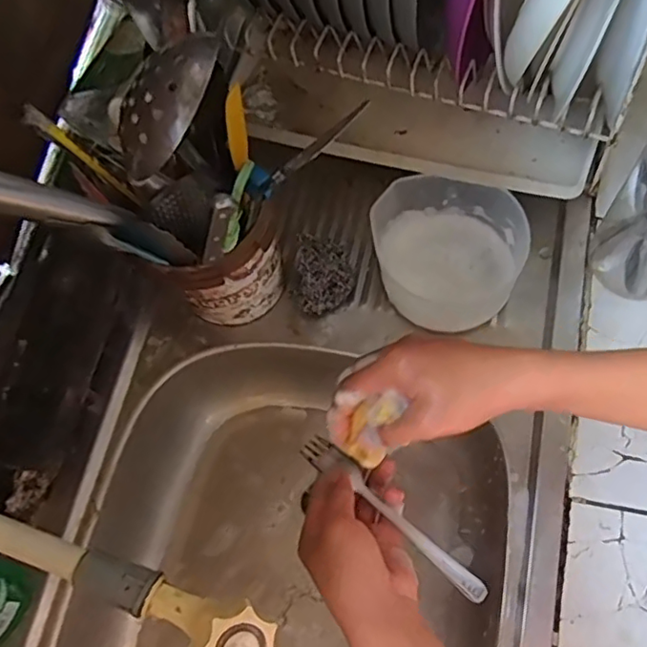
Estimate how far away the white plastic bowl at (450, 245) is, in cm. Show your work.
Edge pixels: (373, 248), (530, 248)
Physical size ≈ 15.4 cm
Size in the image = 530 - 373 = 157 px
Focal length ≈ 580 px
Depth = focal length * physical size / size in the image = 580 * 15.4 / 157 = 56.9 cm
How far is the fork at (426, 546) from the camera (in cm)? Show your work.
Edge pixels: (307, 442), (482, 602)
Physical size ≈ 18.0 cm
Size in the image = sqrt((482 - 307)^2 + (602 - 442)^2) = 237 px
Depth = focal length * physical size / size in the image = 580 * 18.0 / 237 = 44.1 cm
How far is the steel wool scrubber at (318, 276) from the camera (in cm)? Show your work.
Edge pixels: (314, 235), (314, 318)
Physical size ≈ 8.1 cm
Size in the image = 318 - 235 = 83 px
Depth = focal length * physical size / size in the image = 580 * 8.1 / 83 = 56.6 cm
